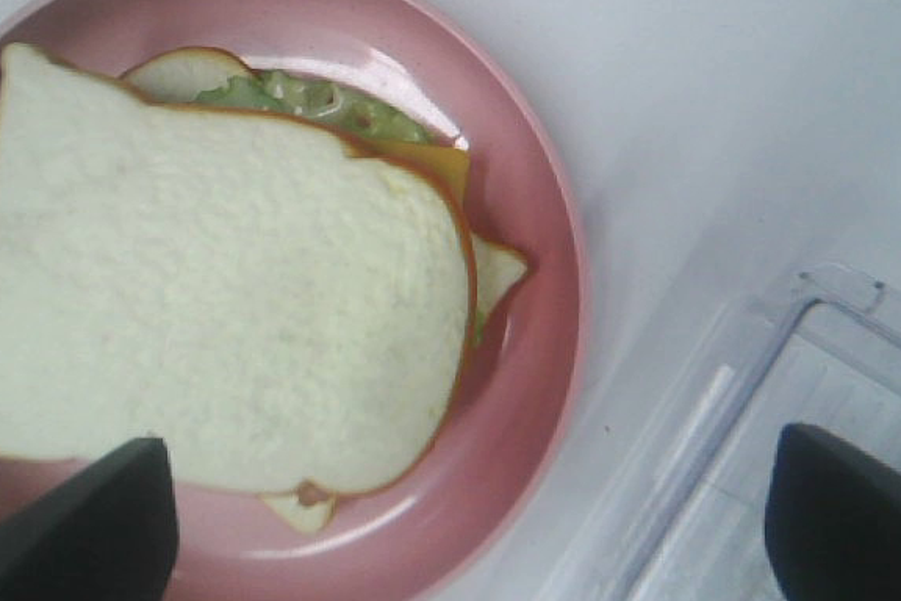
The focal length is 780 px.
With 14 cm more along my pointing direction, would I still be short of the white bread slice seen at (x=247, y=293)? No
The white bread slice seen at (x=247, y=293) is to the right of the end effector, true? No
